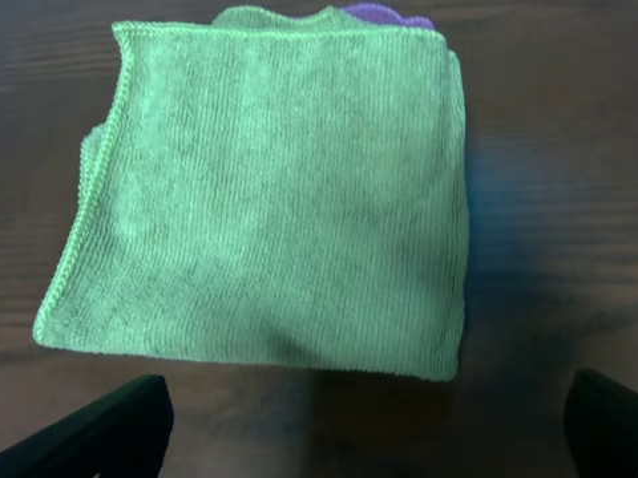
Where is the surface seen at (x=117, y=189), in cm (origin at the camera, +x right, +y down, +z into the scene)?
(-7.8, -1.9, 17.6)

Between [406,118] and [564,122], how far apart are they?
110mm

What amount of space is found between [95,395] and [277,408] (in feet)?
0.275

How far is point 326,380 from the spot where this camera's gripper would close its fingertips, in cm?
8.5

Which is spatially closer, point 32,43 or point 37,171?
point 37,171

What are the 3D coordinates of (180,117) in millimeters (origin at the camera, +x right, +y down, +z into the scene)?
(-54, -48, 174)

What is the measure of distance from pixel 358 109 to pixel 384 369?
0.092m

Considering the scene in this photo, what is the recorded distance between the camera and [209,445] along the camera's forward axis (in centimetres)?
17.5

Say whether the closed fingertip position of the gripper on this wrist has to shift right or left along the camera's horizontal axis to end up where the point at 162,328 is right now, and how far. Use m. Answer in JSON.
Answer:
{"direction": "left", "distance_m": 0.062}

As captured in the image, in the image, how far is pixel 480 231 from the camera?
0.191 metres

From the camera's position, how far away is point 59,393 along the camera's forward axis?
202mm

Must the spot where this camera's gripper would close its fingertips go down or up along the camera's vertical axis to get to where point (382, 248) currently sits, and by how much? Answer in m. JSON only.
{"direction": "up", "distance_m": 0.030}

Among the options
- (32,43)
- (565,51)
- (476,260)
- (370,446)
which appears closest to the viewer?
(370,446)

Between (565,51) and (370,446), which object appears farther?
(565,51)

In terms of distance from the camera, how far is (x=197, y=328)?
0.154 meters

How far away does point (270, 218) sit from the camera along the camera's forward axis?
0.529 feet

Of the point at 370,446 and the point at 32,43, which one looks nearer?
the point at 370,446

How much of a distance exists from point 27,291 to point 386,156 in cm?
19.9

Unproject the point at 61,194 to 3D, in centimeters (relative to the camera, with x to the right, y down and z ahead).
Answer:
(-14.8, -2.6, 26.3)

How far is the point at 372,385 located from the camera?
171 millimetres

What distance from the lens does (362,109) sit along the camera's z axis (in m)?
0.156

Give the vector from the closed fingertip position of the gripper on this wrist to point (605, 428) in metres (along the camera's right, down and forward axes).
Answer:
(0.041, -0.001, -0.026)

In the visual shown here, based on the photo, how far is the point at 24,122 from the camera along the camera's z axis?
0.305m

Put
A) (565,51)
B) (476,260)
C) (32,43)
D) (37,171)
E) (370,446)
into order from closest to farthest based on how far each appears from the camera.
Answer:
(370,446), (476,260), (565,51), (37,171), (32,43)

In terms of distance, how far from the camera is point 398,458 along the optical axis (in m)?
0.157

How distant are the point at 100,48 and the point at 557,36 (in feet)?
1.019
